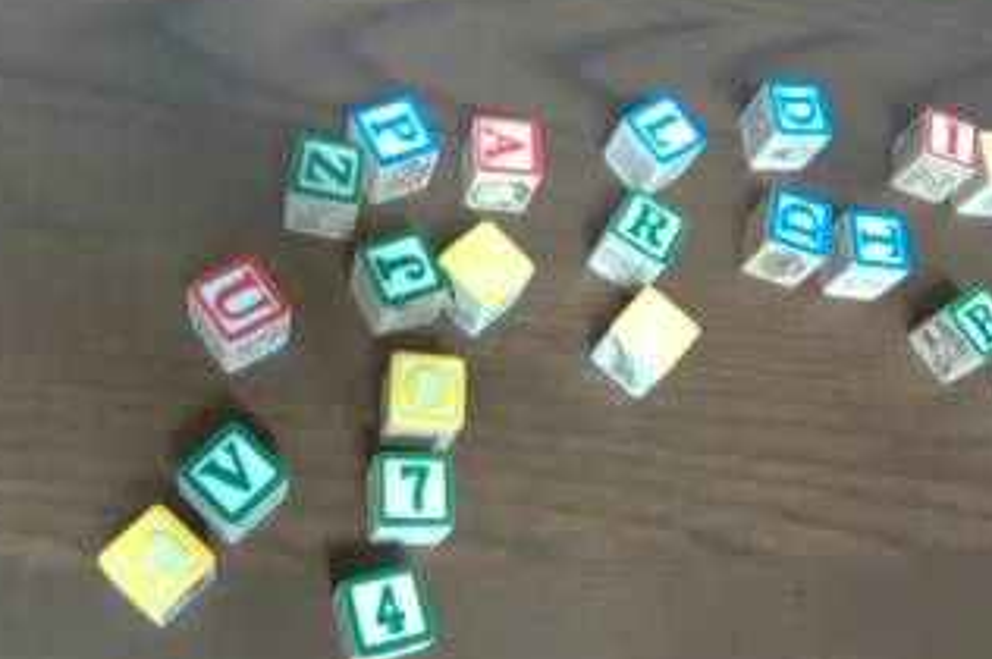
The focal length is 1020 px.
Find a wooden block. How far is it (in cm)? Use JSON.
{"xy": [158, 563], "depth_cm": 36.3}
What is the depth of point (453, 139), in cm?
47.7
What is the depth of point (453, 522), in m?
0.391
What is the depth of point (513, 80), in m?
0.494
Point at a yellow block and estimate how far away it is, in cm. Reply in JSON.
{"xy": [488, 265], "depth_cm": 42.6}
